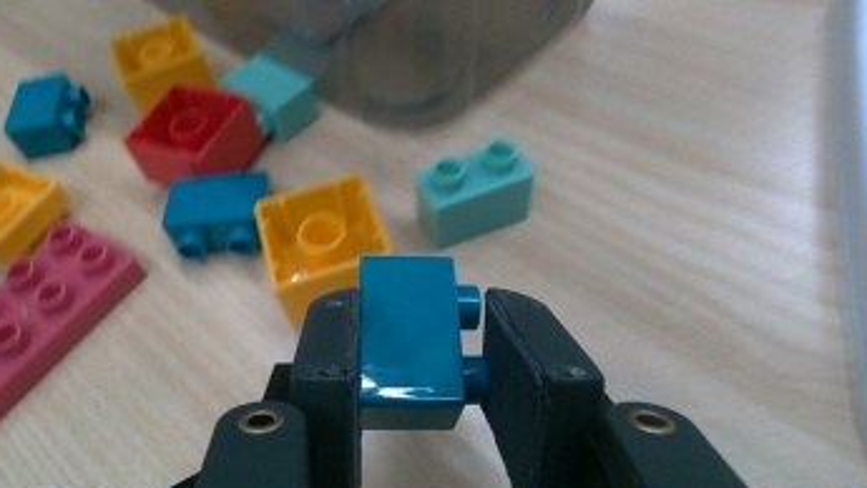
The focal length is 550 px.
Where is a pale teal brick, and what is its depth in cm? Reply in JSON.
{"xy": [476, 189], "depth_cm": 15.2}
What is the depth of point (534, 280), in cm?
15.6
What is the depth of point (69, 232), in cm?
17.2
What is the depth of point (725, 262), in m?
0.15
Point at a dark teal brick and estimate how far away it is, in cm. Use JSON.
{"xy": [408, 340], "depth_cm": 9.2}
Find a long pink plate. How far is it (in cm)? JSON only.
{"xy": [23, 320], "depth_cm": 15.8}
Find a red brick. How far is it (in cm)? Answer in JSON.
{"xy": [192, 132], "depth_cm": 18.6}
